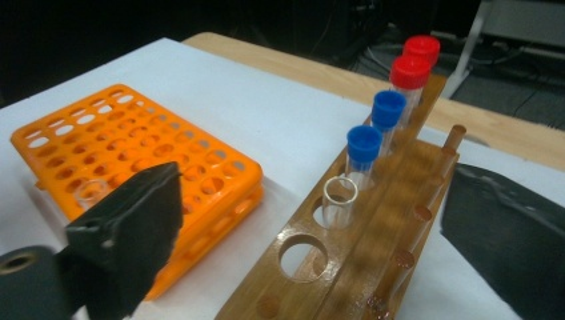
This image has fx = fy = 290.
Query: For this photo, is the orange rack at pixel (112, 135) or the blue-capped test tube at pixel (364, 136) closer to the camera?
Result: the blue-capped test tube
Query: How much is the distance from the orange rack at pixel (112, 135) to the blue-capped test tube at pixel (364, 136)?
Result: 24.6 cm
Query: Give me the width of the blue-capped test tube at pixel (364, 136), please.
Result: 1.4 cm
